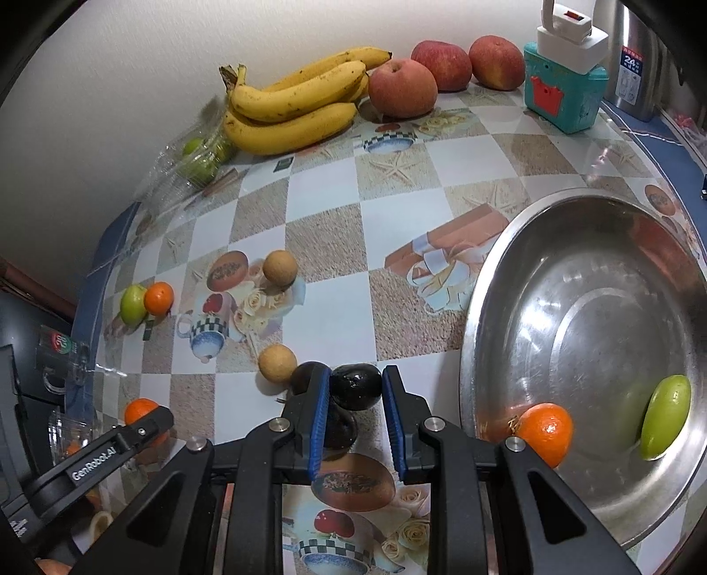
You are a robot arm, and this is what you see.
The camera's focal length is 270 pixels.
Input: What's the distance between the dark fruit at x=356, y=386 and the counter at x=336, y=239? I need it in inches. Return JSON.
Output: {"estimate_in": 4.7}
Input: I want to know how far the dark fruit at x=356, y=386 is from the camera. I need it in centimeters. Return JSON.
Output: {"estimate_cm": 11.9}
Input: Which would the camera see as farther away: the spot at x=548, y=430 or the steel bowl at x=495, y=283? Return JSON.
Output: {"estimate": "steel bowl at x=495, y=283"}
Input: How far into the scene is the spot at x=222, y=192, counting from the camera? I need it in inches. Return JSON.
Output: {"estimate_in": 11.1}
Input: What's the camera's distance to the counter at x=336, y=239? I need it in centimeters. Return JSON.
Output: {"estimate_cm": 20.0}
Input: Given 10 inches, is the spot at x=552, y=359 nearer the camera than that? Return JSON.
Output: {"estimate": true}
